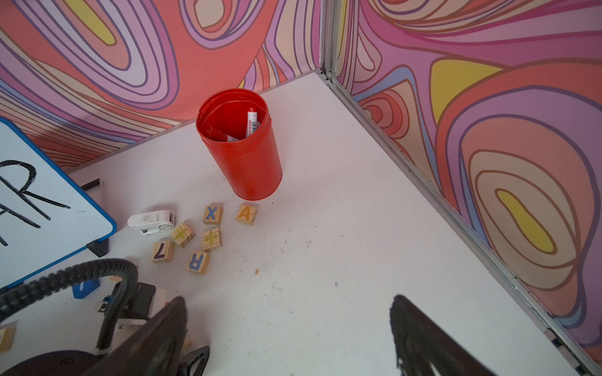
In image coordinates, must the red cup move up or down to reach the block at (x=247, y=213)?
Down
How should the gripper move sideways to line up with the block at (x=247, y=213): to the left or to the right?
Left
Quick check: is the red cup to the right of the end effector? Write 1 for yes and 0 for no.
0
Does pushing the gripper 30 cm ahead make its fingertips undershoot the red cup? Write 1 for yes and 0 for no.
0
